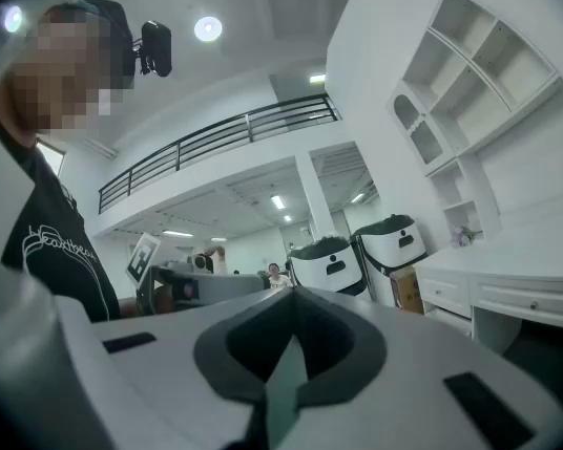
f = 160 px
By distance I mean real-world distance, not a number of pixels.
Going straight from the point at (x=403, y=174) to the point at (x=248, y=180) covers 267.4 centimeters.
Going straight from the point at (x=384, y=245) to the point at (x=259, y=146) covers 216.8 centimeters.
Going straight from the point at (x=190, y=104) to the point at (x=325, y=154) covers 344.7 centimeters.
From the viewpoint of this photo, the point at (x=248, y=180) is 311.4 centimeters away.
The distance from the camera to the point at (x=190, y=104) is 294.6 centimeters.
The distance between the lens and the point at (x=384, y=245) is 118.2 centimeters.
